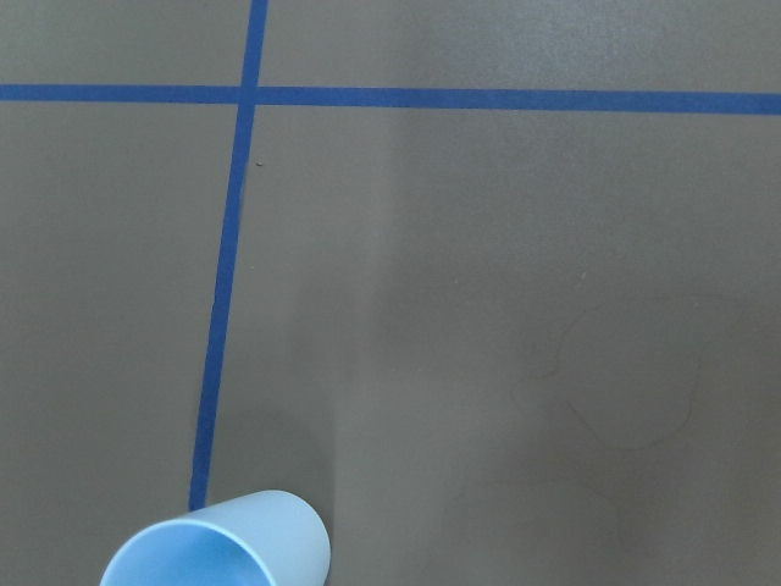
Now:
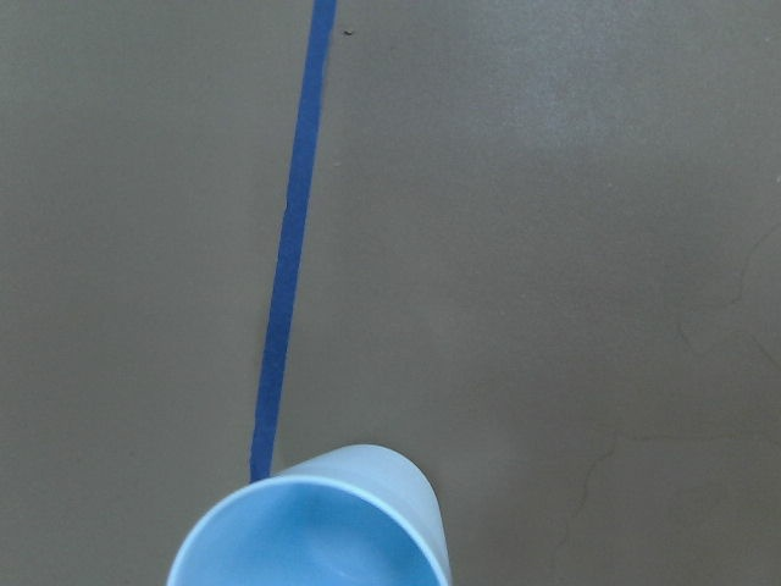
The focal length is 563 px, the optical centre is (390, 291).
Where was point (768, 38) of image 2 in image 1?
[575, 163]
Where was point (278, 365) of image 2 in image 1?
[209, 426]
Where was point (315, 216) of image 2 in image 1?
[236, 308]
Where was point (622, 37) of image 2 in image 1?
[464, 164]
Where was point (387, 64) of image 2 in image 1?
[288, 188]
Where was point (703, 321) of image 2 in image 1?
[530, 389]
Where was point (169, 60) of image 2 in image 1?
[126, 187]
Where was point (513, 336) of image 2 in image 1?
[385, 401]
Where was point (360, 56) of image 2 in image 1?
[268, 182]
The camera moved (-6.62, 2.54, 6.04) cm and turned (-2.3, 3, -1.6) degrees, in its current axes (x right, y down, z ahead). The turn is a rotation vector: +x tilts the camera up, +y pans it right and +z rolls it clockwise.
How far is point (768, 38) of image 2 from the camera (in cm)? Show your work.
Same point in image 1: (575, 163)
Lens distortion: small
Without the rotation = (575, 163) rotated by (2.3, -3, 1.6) degrees = (548, 146)
Parallax in x = 548 − 768 = -220 px
Pixels from centre = 548 − 390 = 158 px
Depth = (focal length × move right − pixels from centre × move ahead) / parallax = (563 × (-6.62) − 158 × 6.04) / (-220) = (-3727.06 − 954.32) / (-220) = -4681.38 / (-220) = 21.3 cm
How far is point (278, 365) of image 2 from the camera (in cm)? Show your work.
Same point in image 1: (209, 426)
Lens distortion: small
Without the rotation = (209, 426) rotated by (2.3, -3, 1.6) degrees = (174, 399)
Parallax in x = 174 − 278 = -104 px
Pixels from centre = 174 − 390 = -216 px
Depth = (focal length × move right − pixels from centre × move ahead) / parallax = (563 × (-6.62) − (-216) × 6.04) / (-104) = (-3727.06 − (-1304.64)) / (-104) = -2422.42 / (-104) = 23.3 cm
